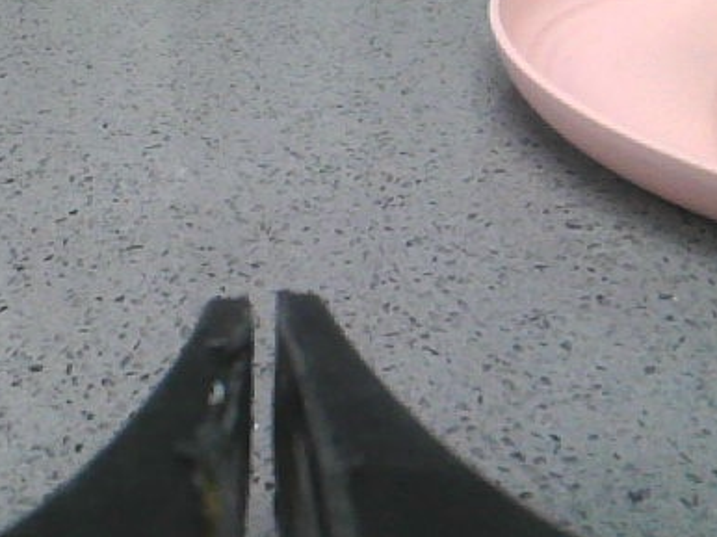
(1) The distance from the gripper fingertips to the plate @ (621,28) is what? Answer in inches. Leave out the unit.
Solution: 9.6
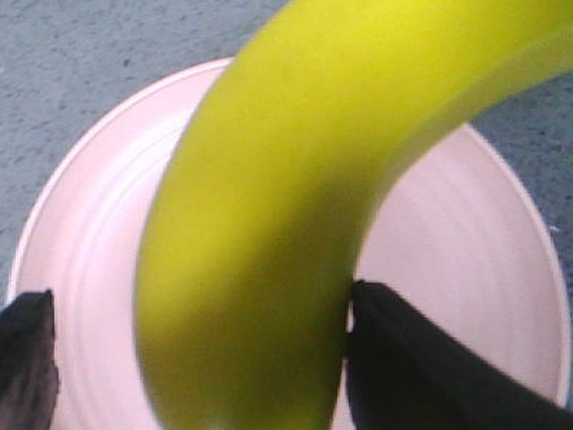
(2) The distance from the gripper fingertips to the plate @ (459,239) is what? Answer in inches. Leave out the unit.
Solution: 6.9
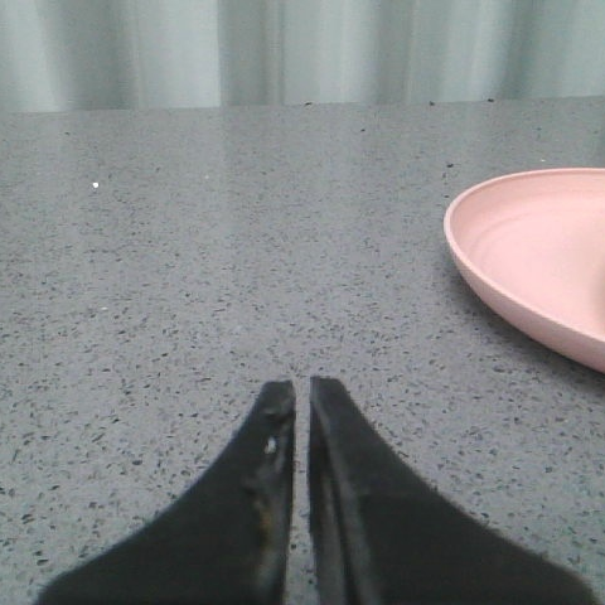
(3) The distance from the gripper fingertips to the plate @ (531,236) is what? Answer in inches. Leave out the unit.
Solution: 9.5
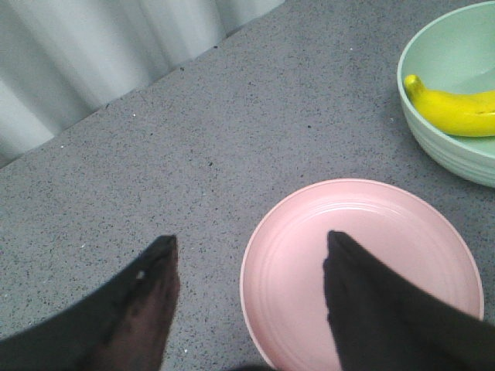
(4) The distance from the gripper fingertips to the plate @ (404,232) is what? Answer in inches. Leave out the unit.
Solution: 11.0
